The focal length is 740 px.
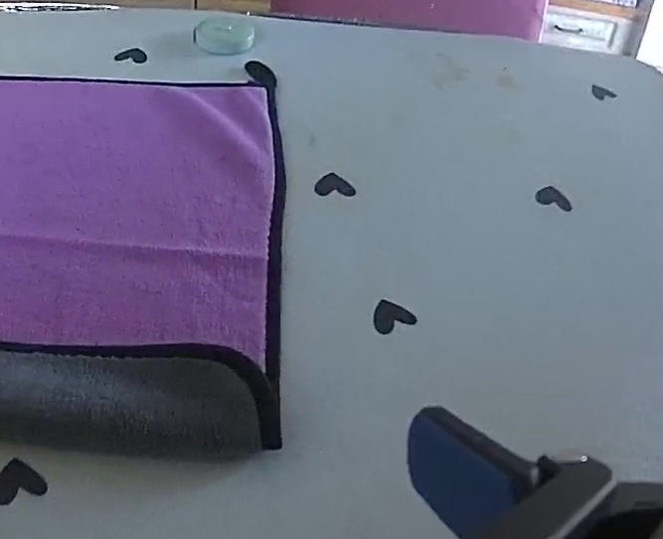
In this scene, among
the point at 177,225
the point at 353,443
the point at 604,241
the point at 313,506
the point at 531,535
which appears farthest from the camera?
the point at 604,241

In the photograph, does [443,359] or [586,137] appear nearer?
[443,359]

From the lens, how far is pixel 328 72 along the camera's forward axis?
592mm

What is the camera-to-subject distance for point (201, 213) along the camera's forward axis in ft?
1.45

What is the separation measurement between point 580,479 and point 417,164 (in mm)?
437

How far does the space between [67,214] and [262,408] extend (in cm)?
18.8

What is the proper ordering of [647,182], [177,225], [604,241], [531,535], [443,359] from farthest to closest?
[647,182] > [604,241] > [177,225] > [443,359] > [531,535]

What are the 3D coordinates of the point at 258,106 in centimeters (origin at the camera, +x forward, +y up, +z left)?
(53.0, 11.8, 5.1)

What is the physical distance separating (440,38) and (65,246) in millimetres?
421

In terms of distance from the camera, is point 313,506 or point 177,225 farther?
point 177,225

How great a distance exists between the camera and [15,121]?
1.593 feet

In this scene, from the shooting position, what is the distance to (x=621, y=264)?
467 millimetres

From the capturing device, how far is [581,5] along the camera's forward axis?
218.3cm

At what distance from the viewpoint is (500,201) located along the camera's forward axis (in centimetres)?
49.6

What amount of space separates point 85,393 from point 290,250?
0.16 meters

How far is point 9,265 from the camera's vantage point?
386mm

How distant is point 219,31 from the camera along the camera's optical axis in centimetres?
60.0

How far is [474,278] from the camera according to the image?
1.438ft

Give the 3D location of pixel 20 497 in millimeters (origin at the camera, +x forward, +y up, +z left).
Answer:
(294, -103, 133)

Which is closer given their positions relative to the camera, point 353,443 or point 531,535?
point 531,535

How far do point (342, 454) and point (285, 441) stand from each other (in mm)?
27

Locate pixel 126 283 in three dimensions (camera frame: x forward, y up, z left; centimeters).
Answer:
(39.0, -0.8, 11.0)
